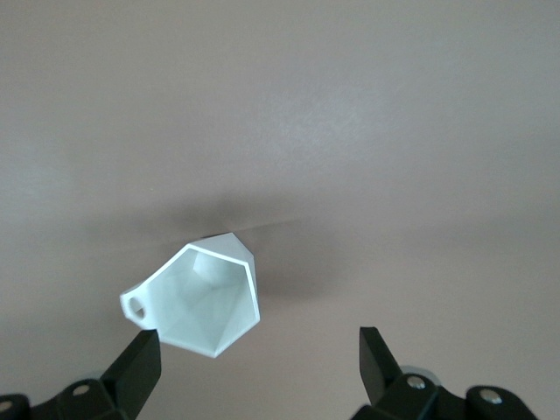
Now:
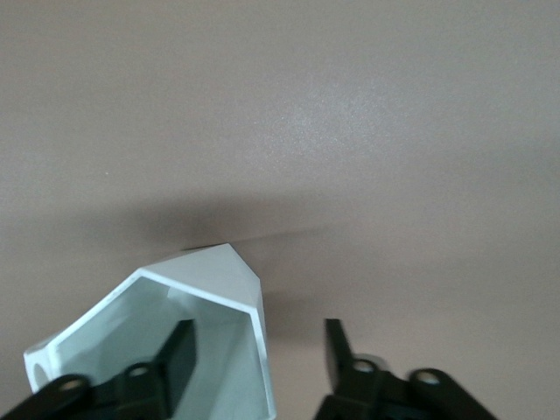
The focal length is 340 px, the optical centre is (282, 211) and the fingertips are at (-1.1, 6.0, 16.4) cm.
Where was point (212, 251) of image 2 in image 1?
[222, 236]
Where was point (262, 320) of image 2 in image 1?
[254, 278]
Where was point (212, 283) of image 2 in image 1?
[227, 252]
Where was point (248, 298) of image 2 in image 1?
[245, 261]
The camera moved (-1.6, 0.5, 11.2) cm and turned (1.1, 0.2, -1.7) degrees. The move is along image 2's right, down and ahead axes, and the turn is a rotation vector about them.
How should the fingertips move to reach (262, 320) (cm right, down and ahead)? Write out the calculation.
Same point in image 1: (254, 278)
Lens distortion: small
Without the rotation = (254, 278) rotated by (-1.1, -0.2, 1.7) degrees = (251, 284)
Parallax in y = 284 - 320 = -36 px
Pixels from centre = 284 - 211 = 73 px
Depth = (focal length * move down - pixels from centre * move ahead) / parallax = (340 * 0.5 - 73 * 11.2) / (-36) = (170 - 817.6) / (-36) = -647.6 / (-36) = 18.0 cm
Right of the camera = (x - centre x) * depth / focal length = (262 - 282) * 18.0 / 340 = -1.1 cm
Down from the camera = (y - centre y) * depth / focal length = (320 - 211) * 18.0 / 340 = 5.8 cm
From the fingertips = (right, down, depth) - fingertips = (-1.1, 5.8, 18.0) - (-1.1, 6.0, 16.4) = (0.0, -0.2, 1.6) cm
Would the fingertips close on that exact spot? no
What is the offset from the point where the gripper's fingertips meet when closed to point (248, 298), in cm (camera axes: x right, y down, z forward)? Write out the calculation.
Same point in image 1: (245, 261)
Lens distortion: small
Without the rotation = (245, 261) rotated by (-1.1, -0.2, 1.7) degrees = (242, 267)
Parallax in y = 267 - 298 = -31 px
Pixels from centre = 267 - 211 = 56 px
Depth = (focal length * move down - pixels from centre * move ahead) / parallax = (340 * 0.5 - 56 * 11.2) / (-31) = (170 - 627.2) / (-31) = -457.2 / (-31) = 14.7 cm
Right of the camera = (x - centre x) * depth / focal length = (248 - 282) * 14.7 / 340 = -1.5 cm
Down from the camera = (y - centre y) * depth / focal length = (298 - 211) * 14.7 / 340 = 3.8 cm
From the fingertips = (right, down, depth) - fingertips = (-1.5, 3.8, 14.7) - (-1.1, 6.0, 16.4) = (-0.4, -2.2, -1.7) cm
Would the fingertips close on that exact spot? no
